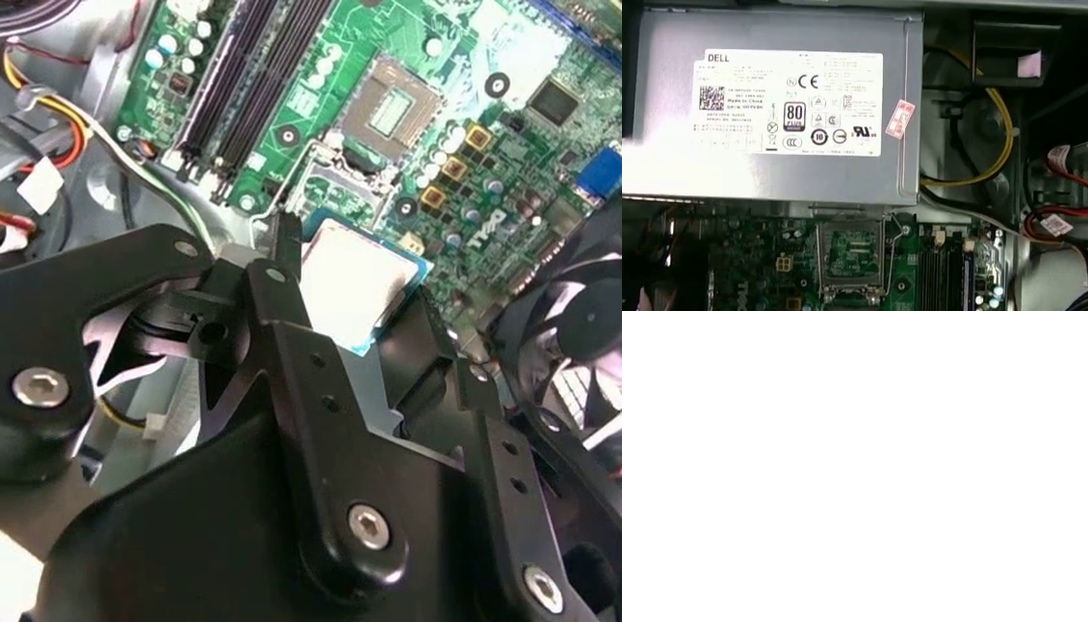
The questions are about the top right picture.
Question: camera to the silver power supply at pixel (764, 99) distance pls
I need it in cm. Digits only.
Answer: 15.5

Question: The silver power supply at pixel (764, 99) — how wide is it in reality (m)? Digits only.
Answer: 0.078

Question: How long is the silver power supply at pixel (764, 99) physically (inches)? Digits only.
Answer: 4.6

